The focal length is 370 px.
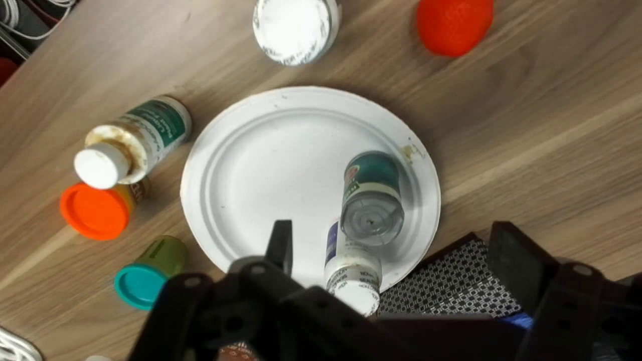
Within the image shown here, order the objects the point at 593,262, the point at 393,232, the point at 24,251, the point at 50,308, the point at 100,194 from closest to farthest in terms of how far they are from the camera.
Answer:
the point at 393,232, the point at 100,194, the point at 593,262, the point at 24,251, the point at 50,308

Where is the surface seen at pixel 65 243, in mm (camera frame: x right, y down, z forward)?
(-265, 63, 380)

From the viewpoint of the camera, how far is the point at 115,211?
287 millimetres

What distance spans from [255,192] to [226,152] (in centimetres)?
4.6

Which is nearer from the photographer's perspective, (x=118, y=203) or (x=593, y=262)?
(x=118, y=203)

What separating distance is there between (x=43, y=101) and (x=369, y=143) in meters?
0.274

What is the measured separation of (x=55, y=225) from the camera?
0.370 metres

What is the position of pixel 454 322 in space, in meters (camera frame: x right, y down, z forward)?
(0.034, 0.036, 0.095)

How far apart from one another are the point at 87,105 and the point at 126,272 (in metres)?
0.146

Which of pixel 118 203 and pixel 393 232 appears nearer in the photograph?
pixel 393 232

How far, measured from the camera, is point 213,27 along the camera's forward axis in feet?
0.881

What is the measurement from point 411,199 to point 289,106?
12.9cm

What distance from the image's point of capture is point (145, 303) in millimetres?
339

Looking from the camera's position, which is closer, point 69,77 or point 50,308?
point 69,77

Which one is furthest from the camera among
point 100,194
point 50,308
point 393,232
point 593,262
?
point 50,308

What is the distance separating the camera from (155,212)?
0.351 meters

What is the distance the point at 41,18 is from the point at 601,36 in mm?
1667

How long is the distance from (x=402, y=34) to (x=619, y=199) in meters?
0.230

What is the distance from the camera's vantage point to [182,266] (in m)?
0.362

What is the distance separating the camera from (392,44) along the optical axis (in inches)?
10.39

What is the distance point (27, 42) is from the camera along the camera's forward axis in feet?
4.429

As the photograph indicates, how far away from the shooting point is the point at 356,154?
30.4cm

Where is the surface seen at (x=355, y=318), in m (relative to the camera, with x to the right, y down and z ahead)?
(0.008, 0.032, 0.087)
